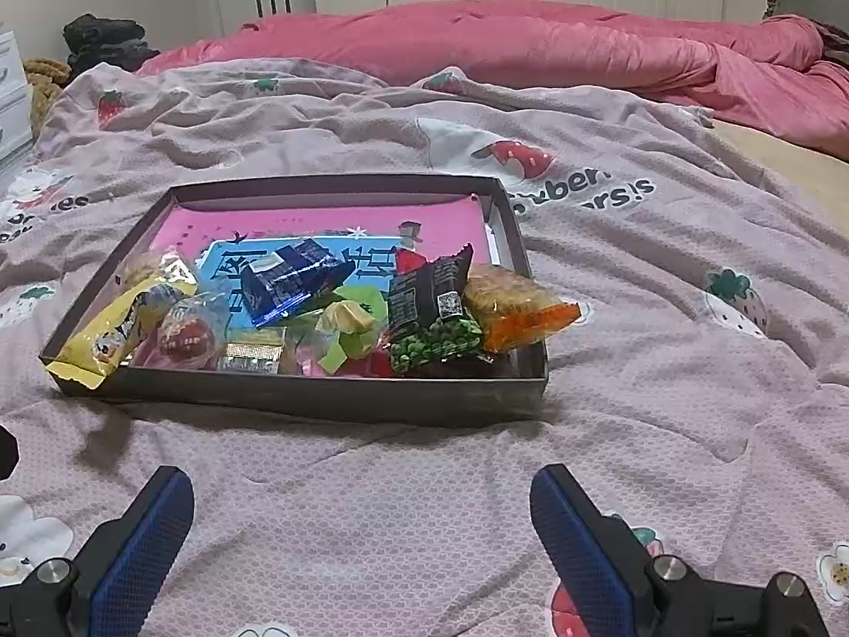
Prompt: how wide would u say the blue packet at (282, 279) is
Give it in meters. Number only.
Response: 0.065

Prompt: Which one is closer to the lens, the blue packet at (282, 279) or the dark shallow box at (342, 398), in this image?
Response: dark shallow box

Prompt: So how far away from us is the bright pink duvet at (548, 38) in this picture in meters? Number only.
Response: 0.653

